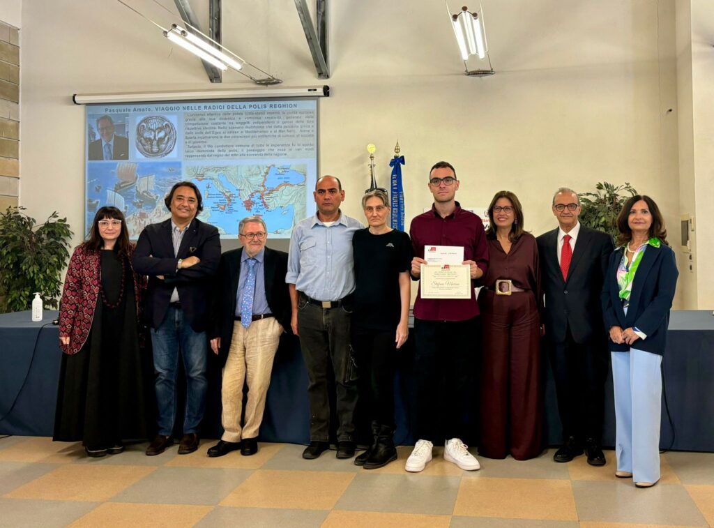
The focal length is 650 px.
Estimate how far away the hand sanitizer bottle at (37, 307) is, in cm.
442.2
